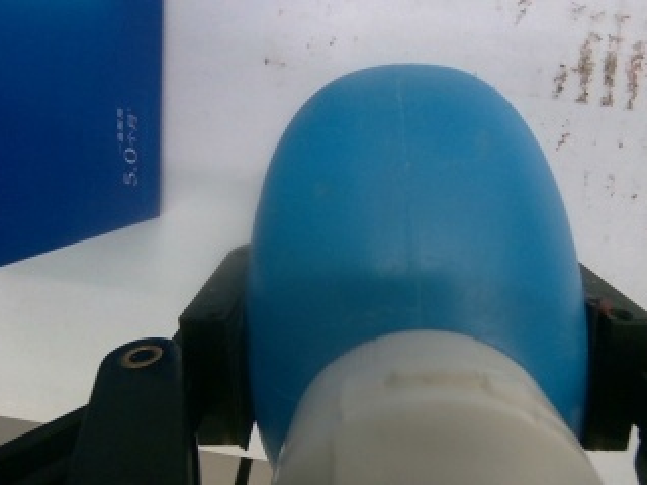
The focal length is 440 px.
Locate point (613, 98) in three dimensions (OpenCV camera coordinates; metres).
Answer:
(0.136, -0.068, 0.197)

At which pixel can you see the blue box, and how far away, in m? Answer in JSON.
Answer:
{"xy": [31, 130], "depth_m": 0.144}

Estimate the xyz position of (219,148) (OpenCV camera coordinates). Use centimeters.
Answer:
(-5.2, -4.7, 22.5)

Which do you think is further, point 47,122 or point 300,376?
point 47,122

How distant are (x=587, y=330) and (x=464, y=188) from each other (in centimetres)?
3.5

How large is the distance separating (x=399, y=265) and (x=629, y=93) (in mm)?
195

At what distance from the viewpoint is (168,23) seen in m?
0.21

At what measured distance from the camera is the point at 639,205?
0.676 feet

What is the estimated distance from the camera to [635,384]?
0.07 m

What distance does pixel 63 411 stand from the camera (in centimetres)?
27.4

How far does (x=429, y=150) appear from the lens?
0.254 ft

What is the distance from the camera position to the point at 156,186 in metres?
0.23

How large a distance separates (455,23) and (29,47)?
167 millimetres

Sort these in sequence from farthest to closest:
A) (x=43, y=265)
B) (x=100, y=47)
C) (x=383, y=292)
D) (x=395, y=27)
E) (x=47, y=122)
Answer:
(x=43, y=265), (x=395, y=27), (x=100, y=47), (x=47, y=122), (x=383, y=292)

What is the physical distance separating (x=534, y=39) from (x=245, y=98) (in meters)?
0.14

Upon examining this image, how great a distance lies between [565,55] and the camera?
195 mm

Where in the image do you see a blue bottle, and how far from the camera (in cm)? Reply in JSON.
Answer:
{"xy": [411, 221], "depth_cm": 7.2}

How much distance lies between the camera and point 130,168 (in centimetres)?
20.1

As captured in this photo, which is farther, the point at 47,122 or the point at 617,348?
the point at 47,122
